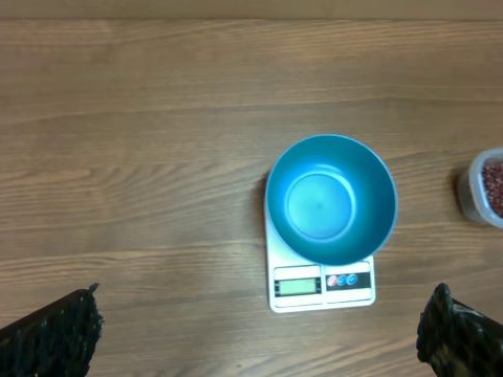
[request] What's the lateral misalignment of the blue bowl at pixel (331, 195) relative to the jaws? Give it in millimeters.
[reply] Right 93 millimeters.
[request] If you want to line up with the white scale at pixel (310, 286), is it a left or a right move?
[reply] Right.
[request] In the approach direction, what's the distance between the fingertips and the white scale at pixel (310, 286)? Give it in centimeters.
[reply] Approximately 29.9 centimeters.
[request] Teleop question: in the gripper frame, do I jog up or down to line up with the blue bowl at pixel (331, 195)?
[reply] Down.
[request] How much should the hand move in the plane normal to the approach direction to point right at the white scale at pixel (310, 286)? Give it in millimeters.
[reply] Right 62 millimeters; down 261 millimeters.
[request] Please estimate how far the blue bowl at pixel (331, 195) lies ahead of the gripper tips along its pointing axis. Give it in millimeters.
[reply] Approximately 363 millimeters.
